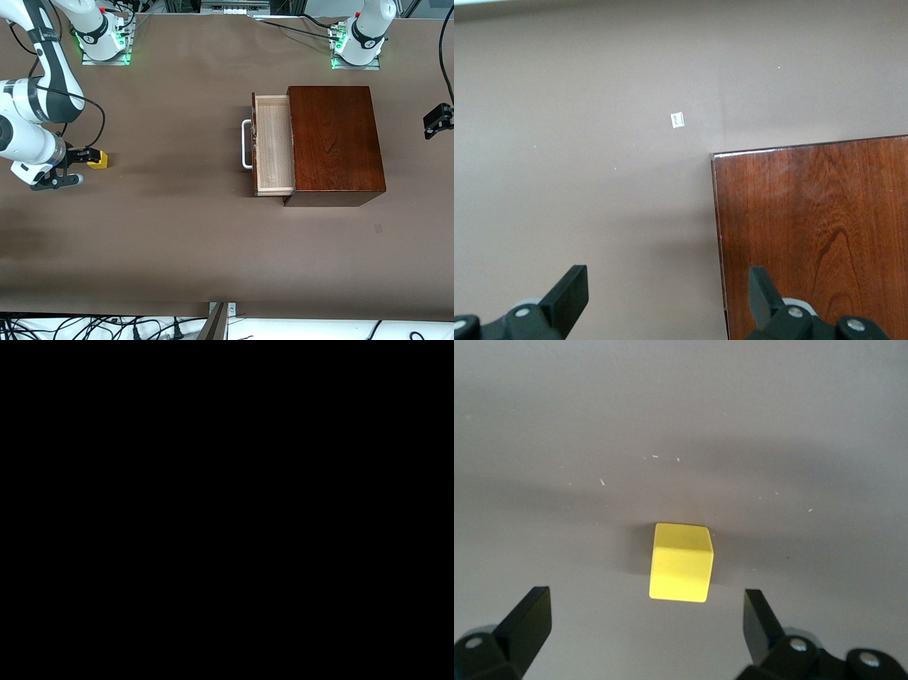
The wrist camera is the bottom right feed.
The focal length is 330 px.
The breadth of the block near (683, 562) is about 5 cm.
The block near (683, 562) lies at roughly 27 cm from the camera.
